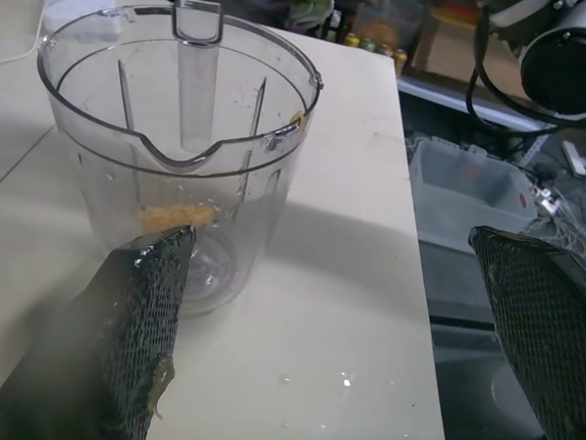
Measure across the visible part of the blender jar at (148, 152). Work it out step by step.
Real size ≈ 14.8 cm
Edges: (104, 246), (218, 7)
Size in pixels = √((218 - 104)² + (246 - 7)²) = 265 px
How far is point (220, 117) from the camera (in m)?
0.267
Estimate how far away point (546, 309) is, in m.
0.071
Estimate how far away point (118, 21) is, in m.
0.213
